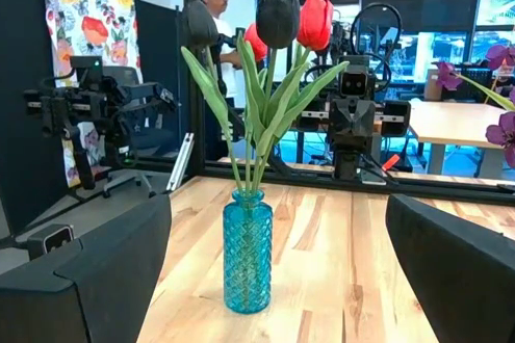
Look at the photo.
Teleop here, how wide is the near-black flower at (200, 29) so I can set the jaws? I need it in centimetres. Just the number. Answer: 3.2
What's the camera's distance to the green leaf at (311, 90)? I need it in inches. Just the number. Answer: 12.8
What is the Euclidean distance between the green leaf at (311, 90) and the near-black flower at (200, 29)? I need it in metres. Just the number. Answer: 0.125
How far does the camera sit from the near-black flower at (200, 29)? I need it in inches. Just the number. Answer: 13.1
